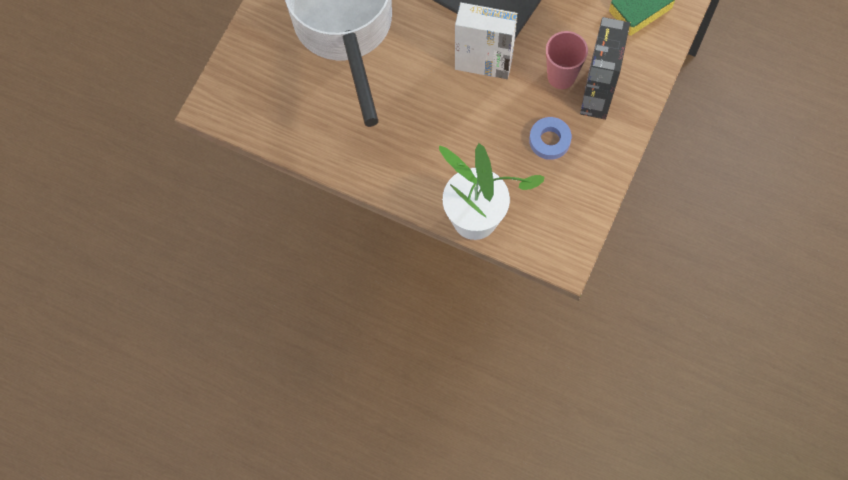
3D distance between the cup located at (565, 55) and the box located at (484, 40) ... 0.16 metres
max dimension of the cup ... 0.09 metres
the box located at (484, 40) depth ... 1.85 metres
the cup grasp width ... 0.06 metres
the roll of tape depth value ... 1.92 metres
